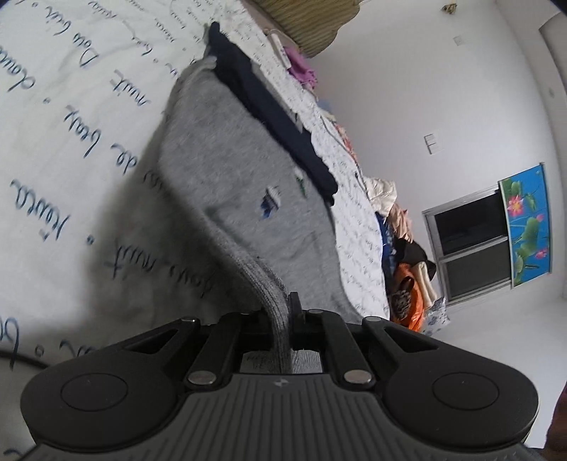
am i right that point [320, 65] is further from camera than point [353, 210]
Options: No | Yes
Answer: Yes
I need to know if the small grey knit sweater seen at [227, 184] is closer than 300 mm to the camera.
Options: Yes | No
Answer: Yes
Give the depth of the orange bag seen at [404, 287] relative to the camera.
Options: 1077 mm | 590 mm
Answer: 1077 mm
